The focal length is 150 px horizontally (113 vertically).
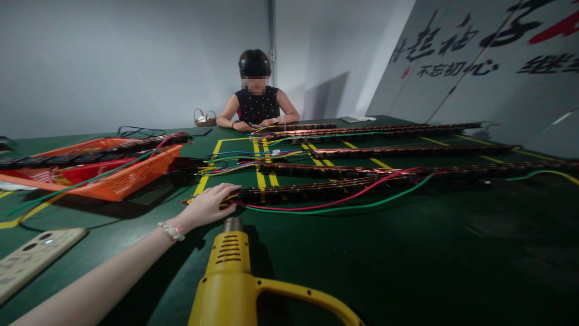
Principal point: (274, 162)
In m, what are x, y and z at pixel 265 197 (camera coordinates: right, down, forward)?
(-0.021, 0.112, 0.355)

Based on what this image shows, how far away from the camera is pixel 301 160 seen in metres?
0.555

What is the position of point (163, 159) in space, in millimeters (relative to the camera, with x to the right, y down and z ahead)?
(-345, -14, 455)

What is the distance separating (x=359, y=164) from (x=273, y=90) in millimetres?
911

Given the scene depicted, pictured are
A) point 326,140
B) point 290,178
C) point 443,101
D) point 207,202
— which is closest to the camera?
point 207,202

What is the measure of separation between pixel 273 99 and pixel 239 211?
3.441ft

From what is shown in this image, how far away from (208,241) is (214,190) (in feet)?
0.416

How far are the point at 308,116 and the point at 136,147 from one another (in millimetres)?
2563

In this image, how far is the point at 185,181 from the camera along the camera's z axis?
1.387 ft

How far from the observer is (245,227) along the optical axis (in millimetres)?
289

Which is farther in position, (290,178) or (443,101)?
(443,101)

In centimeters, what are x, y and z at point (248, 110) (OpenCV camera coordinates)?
(-19.4, -53.1, 108.9)

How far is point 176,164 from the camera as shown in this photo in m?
0.555

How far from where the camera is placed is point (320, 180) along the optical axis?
1.437ft

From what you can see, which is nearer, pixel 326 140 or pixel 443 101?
pixel 326 140

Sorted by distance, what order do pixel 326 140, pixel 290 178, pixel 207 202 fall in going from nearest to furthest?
pixel 207 202 < pixel 290 178 < pixel 326 140

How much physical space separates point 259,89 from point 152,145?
2.758 ft

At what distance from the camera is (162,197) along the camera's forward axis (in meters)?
0.383

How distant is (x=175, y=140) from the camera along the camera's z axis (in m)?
0.496

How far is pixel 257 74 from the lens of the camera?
0.895m

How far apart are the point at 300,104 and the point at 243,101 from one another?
5.241ft

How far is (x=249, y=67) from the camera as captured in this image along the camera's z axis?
0.823 meters

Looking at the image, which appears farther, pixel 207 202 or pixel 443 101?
pixel 443 101
